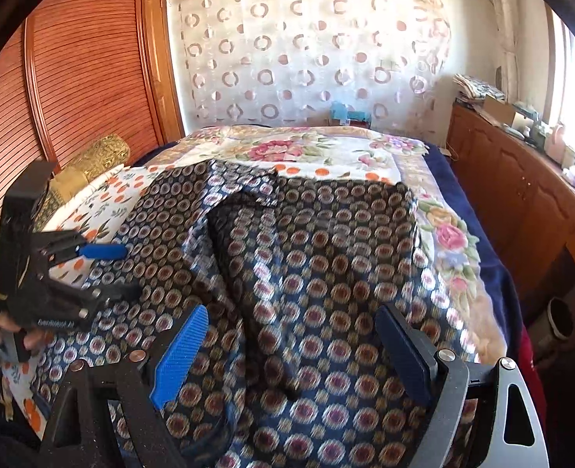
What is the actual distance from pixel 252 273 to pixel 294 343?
0.059 metres

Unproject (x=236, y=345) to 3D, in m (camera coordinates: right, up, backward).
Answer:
(-0.033, -0.071, -0.140)

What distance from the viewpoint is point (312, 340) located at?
145 millimetres

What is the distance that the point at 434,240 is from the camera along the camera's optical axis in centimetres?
59.1

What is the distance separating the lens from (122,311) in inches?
6.81

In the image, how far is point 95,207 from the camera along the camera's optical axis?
1.075 ft

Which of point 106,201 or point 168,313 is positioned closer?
point 168,313

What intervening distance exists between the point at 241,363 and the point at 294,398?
0.040m

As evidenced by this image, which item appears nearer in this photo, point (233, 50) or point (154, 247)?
point (154, 247)

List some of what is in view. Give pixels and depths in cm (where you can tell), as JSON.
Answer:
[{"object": "wooden slatted wardrobe", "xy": [79, 72]}, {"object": "wooden cabinet", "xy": [528, 194]}, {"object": "floral blanket", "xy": [294, 147], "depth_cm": 107.1}, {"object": "gold bolster", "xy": [95, 158], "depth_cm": 35.0}, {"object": "patterned curtain", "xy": [313, 53], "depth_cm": 147.9}]

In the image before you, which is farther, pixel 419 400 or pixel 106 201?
pixel 106 201

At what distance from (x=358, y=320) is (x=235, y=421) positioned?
0.341ft

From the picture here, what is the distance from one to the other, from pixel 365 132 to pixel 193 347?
130.9 centimetres

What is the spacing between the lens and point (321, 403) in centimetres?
11.3

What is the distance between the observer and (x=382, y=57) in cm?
136.1

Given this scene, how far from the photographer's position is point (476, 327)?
37.5cm

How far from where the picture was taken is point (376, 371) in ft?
0.413

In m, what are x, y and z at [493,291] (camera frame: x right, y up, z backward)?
(0.518, -0.141, -0.427)
